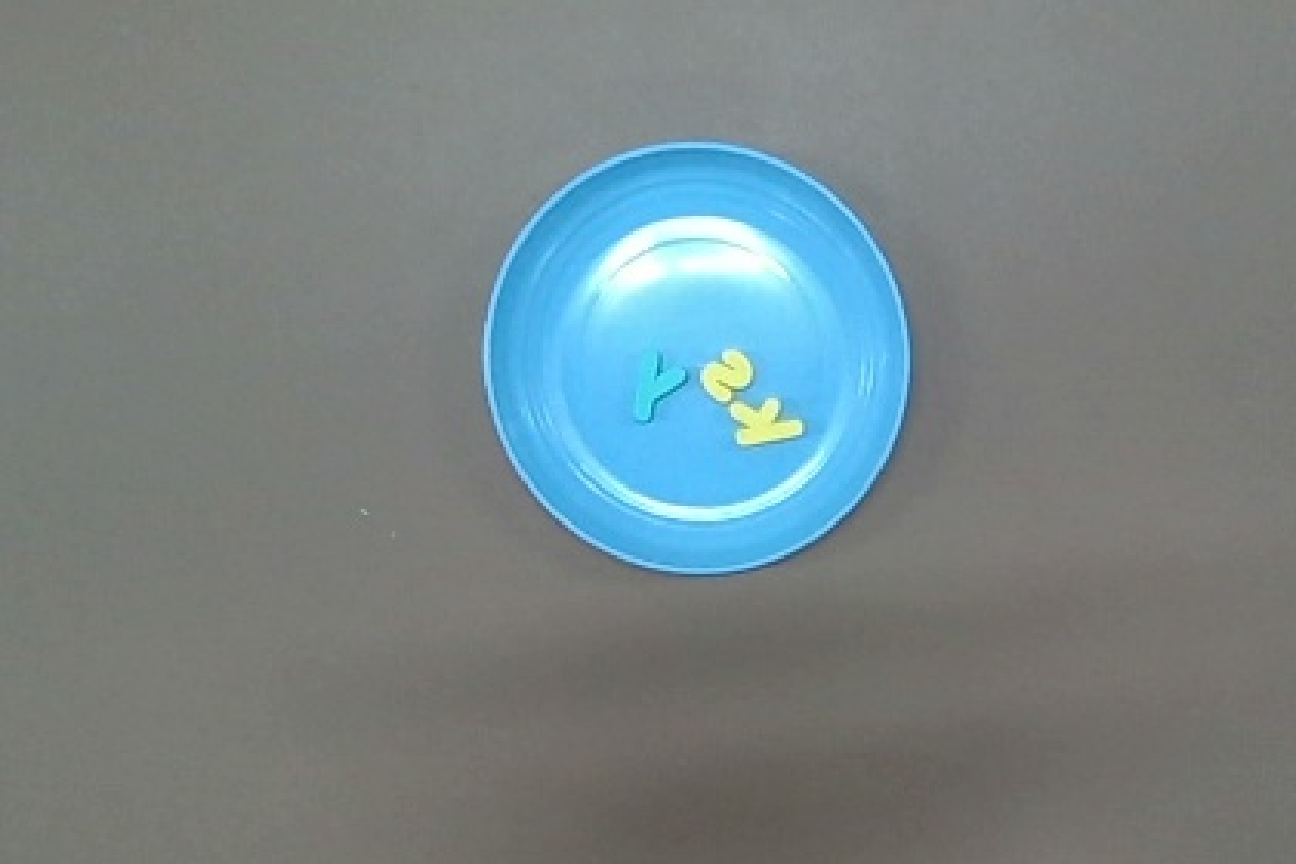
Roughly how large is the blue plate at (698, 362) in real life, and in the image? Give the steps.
Real size ≈ 19.8 cm
Edge pixels: (697, 143), (697, 572)
Size in pixels = 572 - 143 = 429 px
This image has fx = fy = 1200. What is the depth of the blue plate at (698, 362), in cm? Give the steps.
Distance = focal length * real size / size in pixels = 1200 * 19.8 / 429 = 55.4 cm
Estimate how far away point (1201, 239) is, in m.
0.574
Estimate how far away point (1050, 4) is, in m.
0.549
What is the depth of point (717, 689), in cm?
61.4
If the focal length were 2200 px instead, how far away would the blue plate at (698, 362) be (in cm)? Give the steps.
Distance = focal length * real size / size in pixels = 2200 * 19.8 / 429 = 101.5 cm
